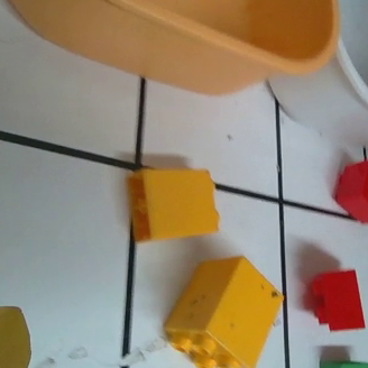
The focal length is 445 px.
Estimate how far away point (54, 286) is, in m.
0.174
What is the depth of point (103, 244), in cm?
19.1
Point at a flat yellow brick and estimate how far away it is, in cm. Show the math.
Position in the image: (174, 203)
Edge pixels: (129, 206), (214, 198)
Span in pixels = √((214 - 129)² + (206 - 198)²) = 85 px
Real span ≈ 4.1 cm
Depth = focal length × real span / span in pixels = 445 × 4.1 / 85 = 21.5 cm
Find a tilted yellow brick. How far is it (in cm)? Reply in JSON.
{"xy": [223, 316], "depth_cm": 18.5}
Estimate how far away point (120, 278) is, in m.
0.192
